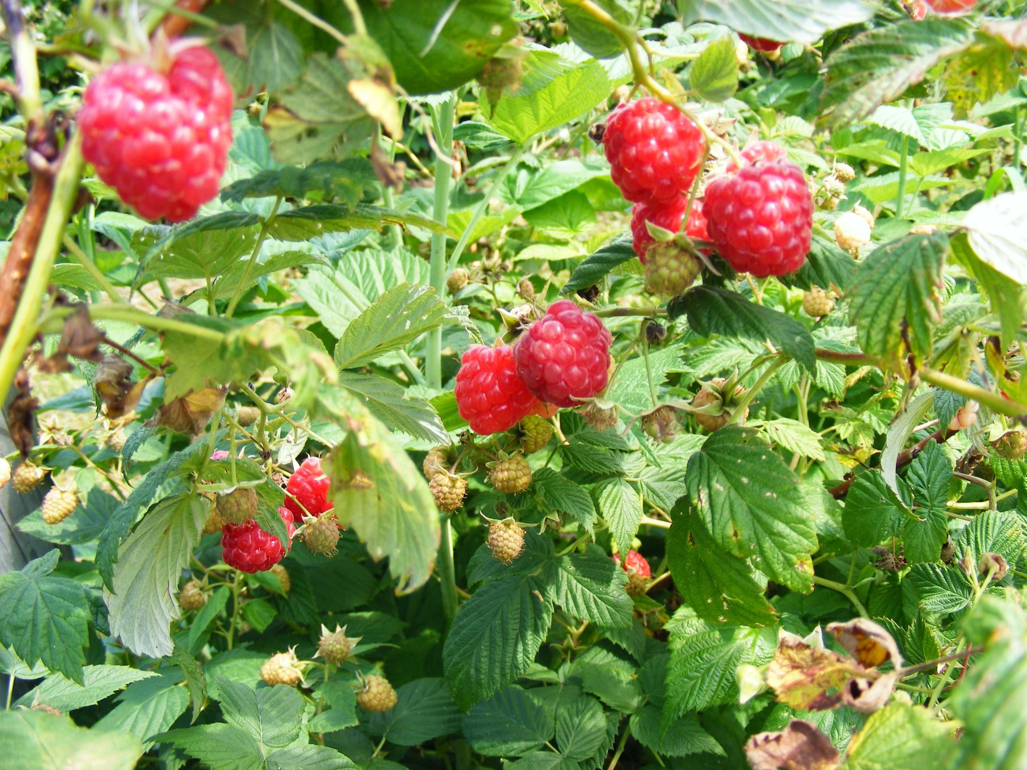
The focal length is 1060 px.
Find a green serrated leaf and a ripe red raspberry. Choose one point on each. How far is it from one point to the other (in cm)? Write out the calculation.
Green serrated leaf: at (153, 574), depth ≈ 24.2 cm
Ripe red raspberry: at (160, 132), depth ≈ 14.3 cm
Offset in the image plane ≈ 8.5 cm
Depth offset = 24.2 - 14.3 = 9.9 cm
Total distance = √(offset in the image plane² + depth offset²) = √(8.5² + 9.9²) = 13.0 cm
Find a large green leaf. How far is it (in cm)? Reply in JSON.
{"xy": [382, 495], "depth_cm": 16.9}
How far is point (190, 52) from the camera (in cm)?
14.7
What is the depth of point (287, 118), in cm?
16.1
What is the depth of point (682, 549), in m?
0.240
